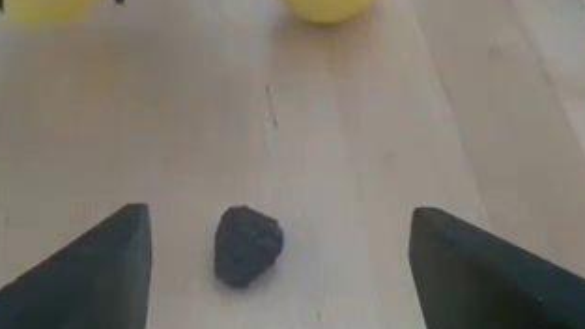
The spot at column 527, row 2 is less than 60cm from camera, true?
Yep
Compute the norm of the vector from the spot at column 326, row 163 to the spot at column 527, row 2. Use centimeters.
I'd say 13.8cm.
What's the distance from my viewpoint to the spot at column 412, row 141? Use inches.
I'd estimate 9.9in.
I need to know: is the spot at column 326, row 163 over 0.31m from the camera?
Nope
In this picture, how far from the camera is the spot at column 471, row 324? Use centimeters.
That's 8.7cm.
